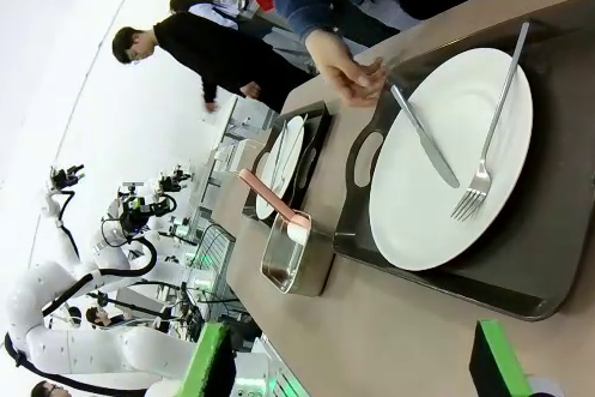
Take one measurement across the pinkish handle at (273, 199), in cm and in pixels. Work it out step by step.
True size ≈ 10.9 cm
Endpoints: (241, 170), (292, 217)
Size in pixels = sqrt((292 - 241)^2 + (217 - 170)^2) = 69 px
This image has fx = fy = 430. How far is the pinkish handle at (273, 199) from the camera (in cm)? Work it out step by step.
Depth = focal length * true size / size in pixels = 430 * 10.9 / 69 = 67.9 cm
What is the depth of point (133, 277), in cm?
118.3
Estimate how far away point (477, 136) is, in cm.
44.7
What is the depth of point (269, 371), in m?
1.074
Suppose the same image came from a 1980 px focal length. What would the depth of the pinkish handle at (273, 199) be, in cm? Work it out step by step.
Depth = focal length * true size / size in pixels = 1980 * 10.9 / 69 = 312.8 cm
